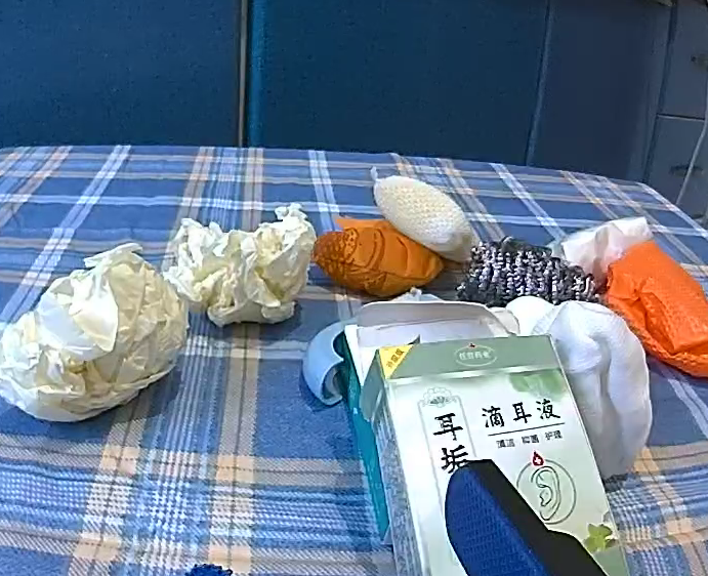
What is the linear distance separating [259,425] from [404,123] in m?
0.625

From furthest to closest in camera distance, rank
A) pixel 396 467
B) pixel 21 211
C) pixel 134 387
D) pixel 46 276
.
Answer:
pixel 21 211
pixel 46 276
pixel 134 387
pixel 396 467

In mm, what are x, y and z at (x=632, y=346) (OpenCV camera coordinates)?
(89, 18, 186)

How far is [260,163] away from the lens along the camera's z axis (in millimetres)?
458

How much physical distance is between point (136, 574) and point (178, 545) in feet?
0.051

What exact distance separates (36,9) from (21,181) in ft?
0.725

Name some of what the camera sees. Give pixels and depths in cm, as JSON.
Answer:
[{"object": "green medicine carton", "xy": [499, 394], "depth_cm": 16.6}, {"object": "checked worktop", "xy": [47, 503], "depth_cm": 16.5}, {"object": "orange gloves", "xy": [672, 309], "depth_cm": 27.4}]

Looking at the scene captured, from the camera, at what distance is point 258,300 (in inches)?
9.62

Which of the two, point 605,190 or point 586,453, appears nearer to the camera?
point 586,453

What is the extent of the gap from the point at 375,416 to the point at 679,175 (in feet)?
4.300

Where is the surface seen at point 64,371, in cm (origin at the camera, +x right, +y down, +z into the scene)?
(-8.7, 2.6, 17.7)

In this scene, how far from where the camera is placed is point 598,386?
0.601 ft

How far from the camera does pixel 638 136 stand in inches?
42.68

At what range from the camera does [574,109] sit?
94.6 cm

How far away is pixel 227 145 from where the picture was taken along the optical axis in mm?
665

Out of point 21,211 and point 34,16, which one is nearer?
point 21,211

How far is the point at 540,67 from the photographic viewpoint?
867 mm

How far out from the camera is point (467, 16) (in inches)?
29.77
